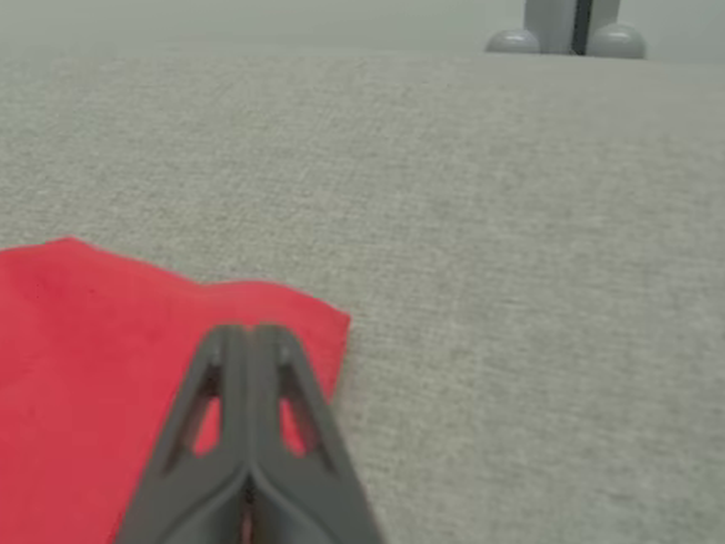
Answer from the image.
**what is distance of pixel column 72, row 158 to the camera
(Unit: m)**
0.285

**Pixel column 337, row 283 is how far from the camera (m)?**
0.220

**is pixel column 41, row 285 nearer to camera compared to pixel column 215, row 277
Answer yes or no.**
yes

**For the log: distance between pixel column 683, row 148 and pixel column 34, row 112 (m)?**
0.239

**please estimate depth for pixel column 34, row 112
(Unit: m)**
0.320

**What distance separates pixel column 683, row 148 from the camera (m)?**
0.274

